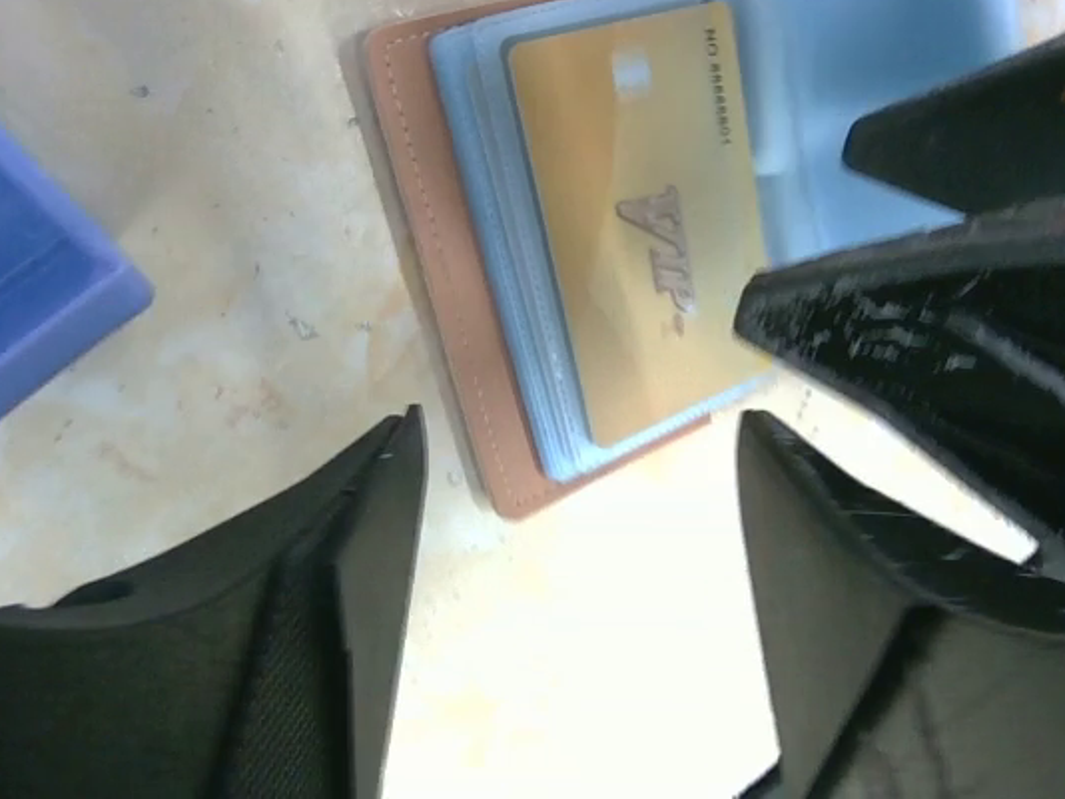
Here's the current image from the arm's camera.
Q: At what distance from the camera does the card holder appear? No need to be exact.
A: 19 centimeters.
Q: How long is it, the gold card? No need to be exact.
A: 8 centimeters.
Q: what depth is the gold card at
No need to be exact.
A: 18 centimeters.
